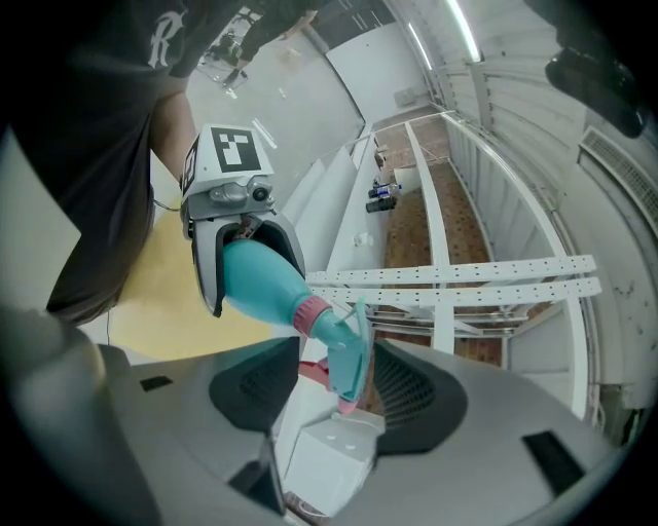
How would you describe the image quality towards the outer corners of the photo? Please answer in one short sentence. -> The corners fade to black because of the strong wide-angle, fisheye-like view.
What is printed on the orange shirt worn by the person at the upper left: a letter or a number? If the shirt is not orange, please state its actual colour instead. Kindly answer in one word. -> Black.
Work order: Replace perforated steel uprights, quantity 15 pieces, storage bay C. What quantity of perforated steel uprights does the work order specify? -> 15 pieces
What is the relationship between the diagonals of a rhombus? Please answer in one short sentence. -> The diagonals of a rhombus bisect each other at right angles.
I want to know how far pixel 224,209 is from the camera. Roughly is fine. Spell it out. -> fourteen centimetres
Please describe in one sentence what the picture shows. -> A fisheye view shows a person in dark clothing wearing a teal glove and operating a device that bears a black-and-white square marker, beside a white metal frame in an indoor space.
